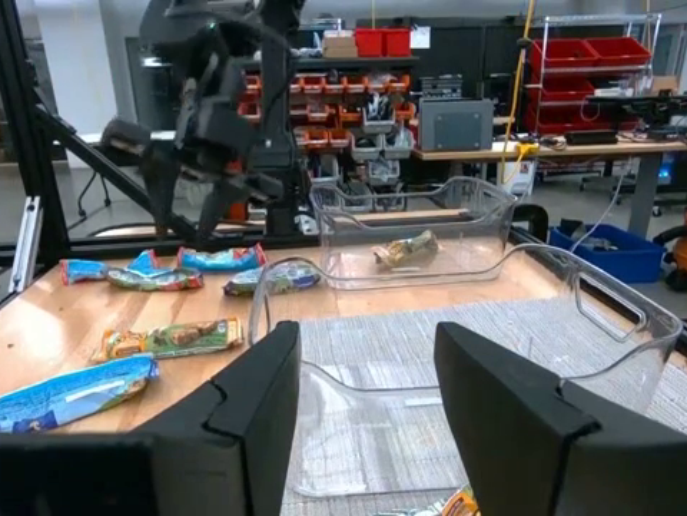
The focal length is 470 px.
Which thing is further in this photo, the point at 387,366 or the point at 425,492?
the point at 387,366

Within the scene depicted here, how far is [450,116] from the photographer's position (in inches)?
86.36

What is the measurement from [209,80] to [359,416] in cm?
32.9

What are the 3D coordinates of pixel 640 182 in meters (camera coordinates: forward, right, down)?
(2.879, 1.813, -0.459)

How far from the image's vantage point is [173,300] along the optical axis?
560 millimetres

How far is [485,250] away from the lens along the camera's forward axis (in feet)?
2.034

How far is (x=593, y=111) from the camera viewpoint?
3.440 meters

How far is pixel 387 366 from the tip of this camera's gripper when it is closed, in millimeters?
326

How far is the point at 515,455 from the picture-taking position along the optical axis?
2.82 inches

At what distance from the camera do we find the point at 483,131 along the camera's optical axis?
223.2 cm

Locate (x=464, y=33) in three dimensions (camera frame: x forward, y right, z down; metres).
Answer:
(3.490, 0.903, -1.679)

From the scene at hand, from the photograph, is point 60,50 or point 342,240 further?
point 60,50

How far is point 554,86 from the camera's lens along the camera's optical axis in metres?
3.514

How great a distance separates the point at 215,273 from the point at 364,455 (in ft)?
1.254

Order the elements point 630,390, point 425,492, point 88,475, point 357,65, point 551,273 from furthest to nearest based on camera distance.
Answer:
point 357,65 > point 551,273 > point 630,390 > point 425,492 > point 88,475

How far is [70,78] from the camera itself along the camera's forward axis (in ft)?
14.654

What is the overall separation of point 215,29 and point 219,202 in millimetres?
159

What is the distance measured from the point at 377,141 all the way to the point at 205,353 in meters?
1.888

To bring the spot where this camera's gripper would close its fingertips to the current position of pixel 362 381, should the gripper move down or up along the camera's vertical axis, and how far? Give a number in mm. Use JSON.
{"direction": "down", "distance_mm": 88}

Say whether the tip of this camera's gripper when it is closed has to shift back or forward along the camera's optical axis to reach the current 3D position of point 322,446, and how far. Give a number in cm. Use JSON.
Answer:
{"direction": "forward", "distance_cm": 22.3}

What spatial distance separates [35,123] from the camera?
2.052 feet

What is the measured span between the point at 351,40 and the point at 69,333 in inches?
76.36

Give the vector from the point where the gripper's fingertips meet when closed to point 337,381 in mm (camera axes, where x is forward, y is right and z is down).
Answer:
(284, -12, 86)

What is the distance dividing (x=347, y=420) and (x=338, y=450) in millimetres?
31

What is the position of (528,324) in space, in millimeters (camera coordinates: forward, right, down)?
(488, 192, 69)

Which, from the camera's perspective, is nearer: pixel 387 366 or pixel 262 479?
pixel 262 479

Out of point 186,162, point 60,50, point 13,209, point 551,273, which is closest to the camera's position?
point 186,162
